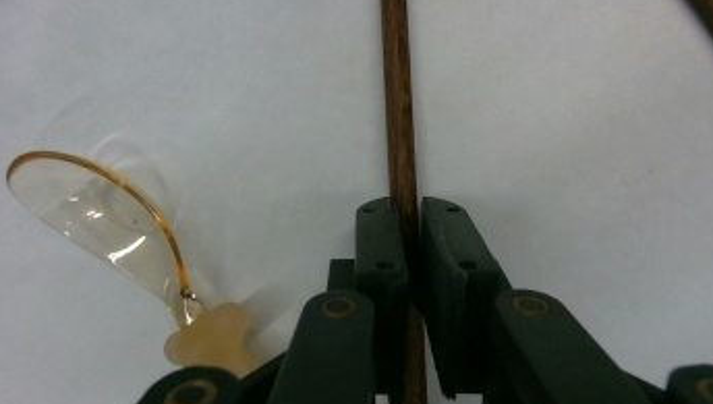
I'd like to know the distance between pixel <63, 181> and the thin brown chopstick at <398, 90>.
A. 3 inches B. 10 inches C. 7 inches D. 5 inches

A. 3 inches

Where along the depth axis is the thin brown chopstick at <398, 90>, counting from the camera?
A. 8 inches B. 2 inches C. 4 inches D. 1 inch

C. 4 inches

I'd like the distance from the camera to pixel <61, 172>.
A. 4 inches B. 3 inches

A. 4 inches

